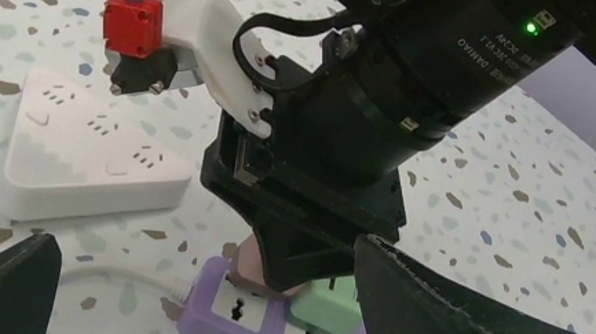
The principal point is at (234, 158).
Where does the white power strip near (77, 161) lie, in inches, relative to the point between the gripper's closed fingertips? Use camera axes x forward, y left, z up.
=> 8.2, 3.8, 0.9
